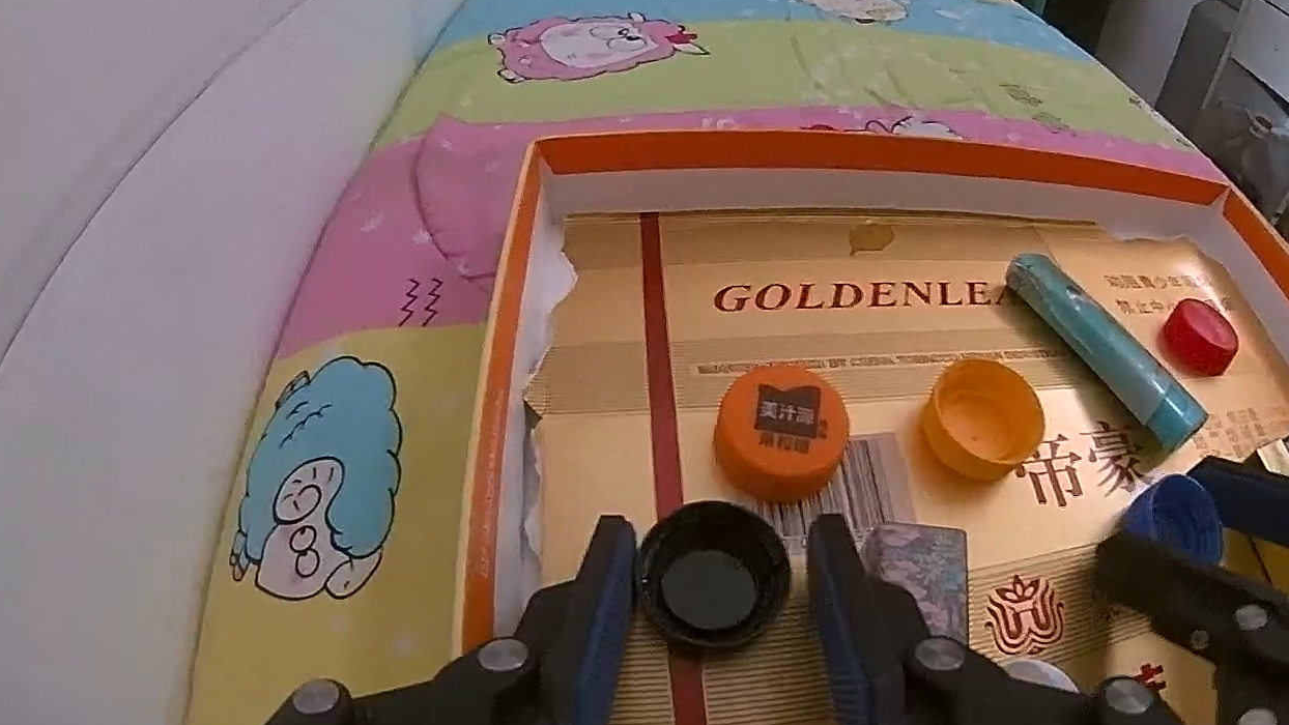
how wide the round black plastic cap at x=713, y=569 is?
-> 3.0 centimetres
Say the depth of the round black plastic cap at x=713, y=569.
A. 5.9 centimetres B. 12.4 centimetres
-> B.
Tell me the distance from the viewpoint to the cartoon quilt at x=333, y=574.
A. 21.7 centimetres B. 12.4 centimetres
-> B.
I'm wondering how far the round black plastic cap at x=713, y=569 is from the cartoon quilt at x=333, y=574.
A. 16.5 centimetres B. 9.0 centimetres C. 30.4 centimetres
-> B.
